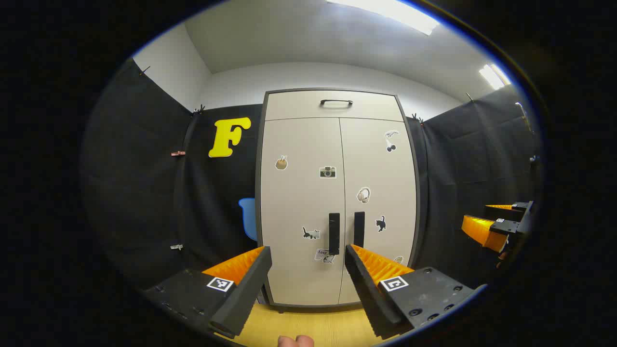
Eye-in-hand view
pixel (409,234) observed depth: 39.2 centimeters.
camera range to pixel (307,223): 42.0 centimeters.
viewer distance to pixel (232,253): 75.7 centimeters.
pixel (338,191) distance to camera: 43.2 centimeters.
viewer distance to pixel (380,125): 46.5 centimeters.
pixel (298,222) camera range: 42.2 centimeters.
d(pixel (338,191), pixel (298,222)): 15.1 centimeters.
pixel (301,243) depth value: 41.3 centimeters.
